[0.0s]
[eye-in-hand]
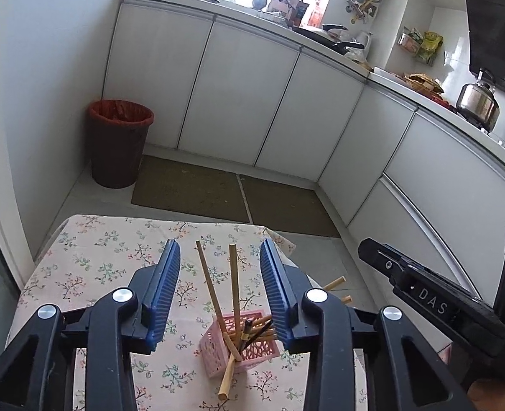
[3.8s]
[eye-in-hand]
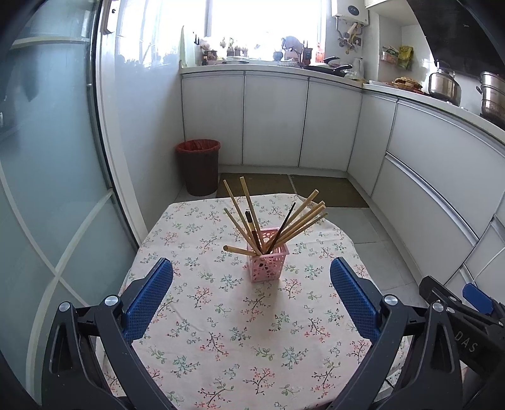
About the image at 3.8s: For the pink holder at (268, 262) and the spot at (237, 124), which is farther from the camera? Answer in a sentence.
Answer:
The spot at (237, 124) is the farther one.
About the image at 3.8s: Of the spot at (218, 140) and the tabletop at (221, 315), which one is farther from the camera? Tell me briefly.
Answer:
The spot at (218, 140), I'd say.
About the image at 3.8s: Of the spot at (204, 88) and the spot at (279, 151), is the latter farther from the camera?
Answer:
yes
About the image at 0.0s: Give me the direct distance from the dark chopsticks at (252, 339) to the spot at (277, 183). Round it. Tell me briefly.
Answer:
roughly 1.18 metres
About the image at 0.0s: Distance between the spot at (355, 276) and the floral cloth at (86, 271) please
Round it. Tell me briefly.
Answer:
Close to 1.04 metres.
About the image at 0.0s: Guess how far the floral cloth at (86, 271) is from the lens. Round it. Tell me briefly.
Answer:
Roughly 0.38 metres from the viewpoint.
